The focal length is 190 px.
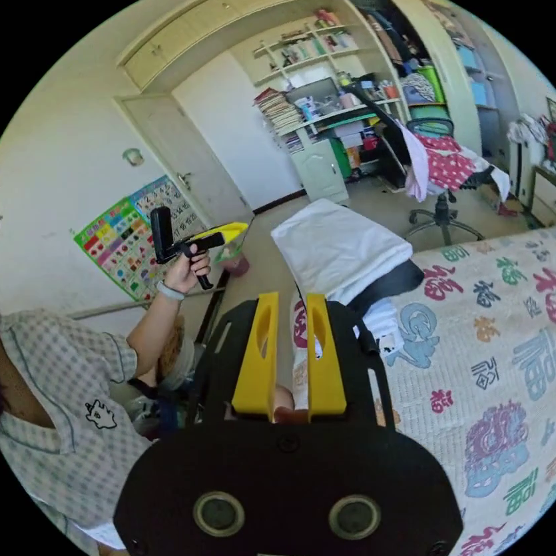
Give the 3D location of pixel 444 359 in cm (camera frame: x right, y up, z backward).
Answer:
(28.8, -13.4, -22.1)

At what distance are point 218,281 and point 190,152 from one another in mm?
1366

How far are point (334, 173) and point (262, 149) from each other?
915 millimetres

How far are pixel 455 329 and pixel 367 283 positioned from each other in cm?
24.2

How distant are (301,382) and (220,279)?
1372mm

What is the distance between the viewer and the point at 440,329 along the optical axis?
258 millimetres

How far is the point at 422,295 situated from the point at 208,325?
1294 millimetres

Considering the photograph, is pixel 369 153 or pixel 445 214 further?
pixel 369 153

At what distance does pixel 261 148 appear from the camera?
1.83 meters

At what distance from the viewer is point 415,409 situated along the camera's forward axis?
0.646ft

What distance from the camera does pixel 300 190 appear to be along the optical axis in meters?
2.16

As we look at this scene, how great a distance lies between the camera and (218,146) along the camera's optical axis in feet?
6.09

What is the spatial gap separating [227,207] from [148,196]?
0.97 meters

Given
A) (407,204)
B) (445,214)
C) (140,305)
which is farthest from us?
(407,204)

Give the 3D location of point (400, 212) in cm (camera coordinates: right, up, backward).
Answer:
(88.0, 50.7, -115.2)

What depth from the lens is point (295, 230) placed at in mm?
379

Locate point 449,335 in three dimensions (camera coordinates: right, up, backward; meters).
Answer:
(0.314, -0.098, -0.241)

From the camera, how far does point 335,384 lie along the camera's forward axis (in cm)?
6.0

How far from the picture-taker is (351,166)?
5.138ft

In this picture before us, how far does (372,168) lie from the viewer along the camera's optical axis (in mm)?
1720

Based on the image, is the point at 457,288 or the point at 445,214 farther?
the point at 445,214

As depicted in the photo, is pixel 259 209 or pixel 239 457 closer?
pixel 239 457

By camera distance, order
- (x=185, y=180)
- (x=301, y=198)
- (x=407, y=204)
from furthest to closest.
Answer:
(x=301, y=198)
(x=185, y=180)
(x=407, y=204)
